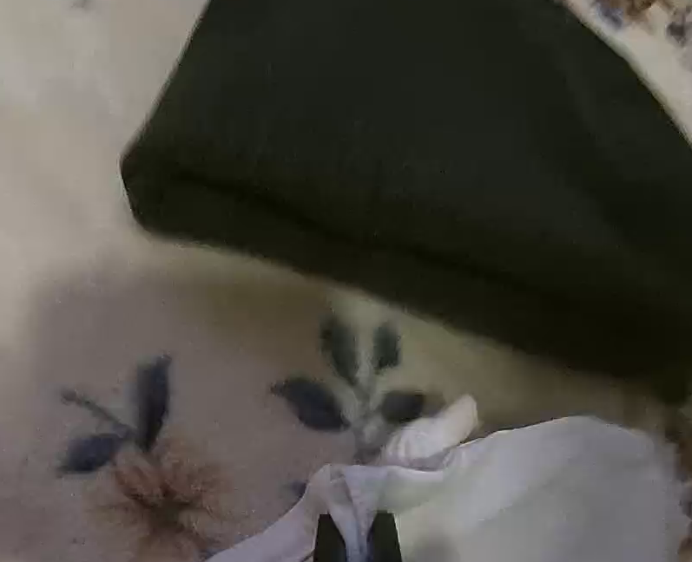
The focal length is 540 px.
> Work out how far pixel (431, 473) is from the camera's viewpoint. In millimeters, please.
133mm
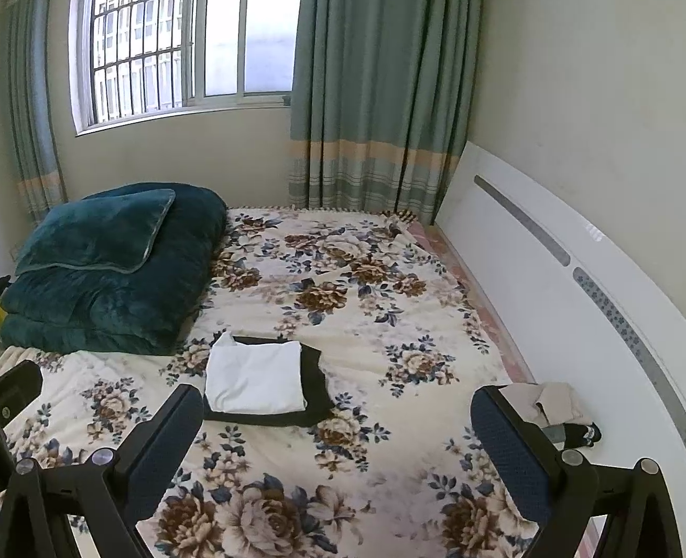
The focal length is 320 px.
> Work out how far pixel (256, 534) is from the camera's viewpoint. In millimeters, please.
493mm
